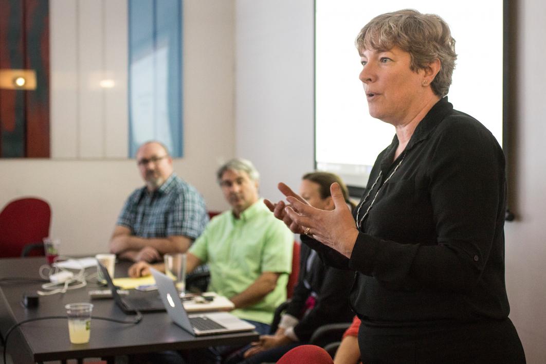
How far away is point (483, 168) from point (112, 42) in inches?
182

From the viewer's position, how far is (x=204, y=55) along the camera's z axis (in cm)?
572

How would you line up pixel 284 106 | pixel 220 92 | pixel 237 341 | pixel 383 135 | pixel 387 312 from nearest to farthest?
pixel 387 312 < pixel 237 341 < pixel 383 135 < pixel 284 106 < pixel 220 92

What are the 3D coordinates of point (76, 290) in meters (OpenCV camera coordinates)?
(-0.91, 0.50, 2.89)

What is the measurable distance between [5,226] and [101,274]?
7.18ft

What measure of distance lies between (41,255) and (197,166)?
1.62 m

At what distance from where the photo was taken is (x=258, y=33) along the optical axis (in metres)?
5.08

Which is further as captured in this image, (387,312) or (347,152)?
(347,152)

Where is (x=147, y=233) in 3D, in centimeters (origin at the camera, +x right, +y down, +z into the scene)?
(-82, 34, 412)

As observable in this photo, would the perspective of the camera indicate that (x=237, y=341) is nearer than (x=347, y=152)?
Yes

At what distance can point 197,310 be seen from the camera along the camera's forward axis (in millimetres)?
2490

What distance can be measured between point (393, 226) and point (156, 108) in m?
4.40

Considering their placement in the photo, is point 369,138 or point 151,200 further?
point 151,200

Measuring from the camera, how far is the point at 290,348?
270 cm

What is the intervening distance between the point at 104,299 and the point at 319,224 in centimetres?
159

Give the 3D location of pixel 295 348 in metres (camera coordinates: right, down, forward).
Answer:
(0.05, 0.40, 1.49)

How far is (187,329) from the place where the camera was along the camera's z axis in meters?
2.15

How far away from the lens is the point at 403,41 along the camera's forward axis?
1505mm

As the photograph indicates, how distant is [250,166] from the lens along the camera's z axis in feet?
11.6

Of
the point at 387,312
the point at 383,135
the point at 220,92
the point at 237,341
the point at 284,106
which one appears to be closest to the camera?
the point at 387,312

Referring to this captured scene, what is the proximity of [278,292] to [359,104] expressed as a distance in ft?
3.56

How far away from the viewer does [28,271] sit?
3.36 metres

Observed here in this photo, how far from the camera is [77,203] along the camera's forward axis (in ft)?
17.5
